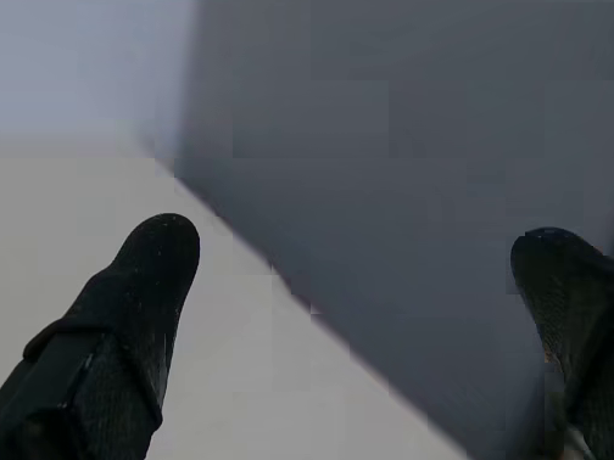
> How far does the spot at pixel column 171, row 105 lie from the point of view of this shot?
30.5 inches
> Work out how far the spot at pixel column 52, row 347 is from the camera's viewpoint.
2.4 inches
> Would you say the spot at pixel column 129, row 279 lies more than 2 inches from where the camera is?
yes
